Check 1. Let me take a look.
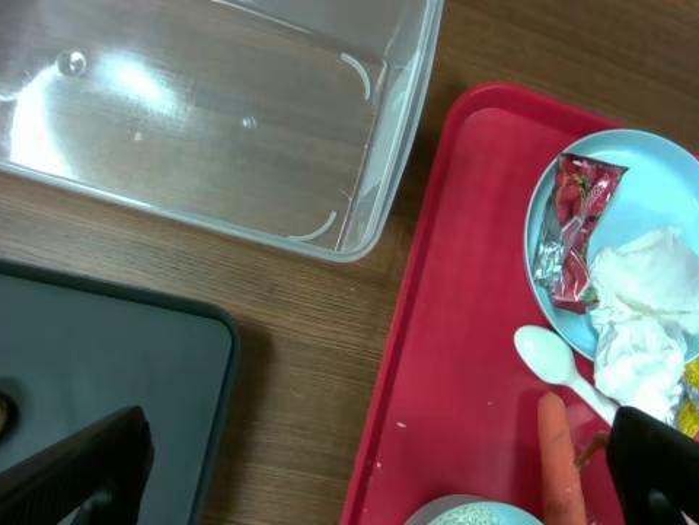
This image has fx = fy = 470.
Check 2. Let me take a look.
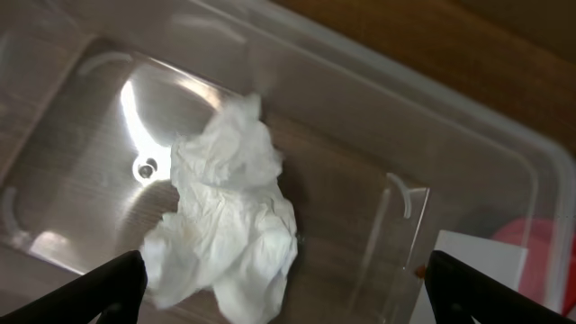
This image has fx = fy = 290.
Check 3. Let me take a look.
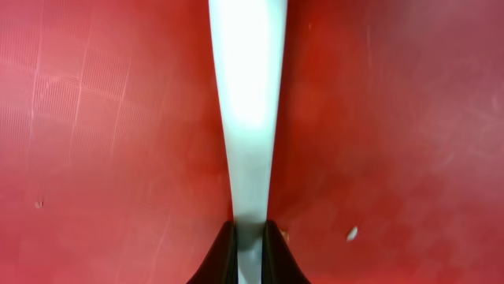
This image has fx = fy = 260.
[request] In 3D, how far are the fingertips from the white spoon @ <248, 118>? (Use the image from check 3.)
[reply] approx. 4.4 cm
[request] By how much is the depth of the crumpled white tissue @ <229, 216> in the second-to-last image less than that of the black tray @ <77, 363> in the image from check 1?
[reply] 11.7 cm
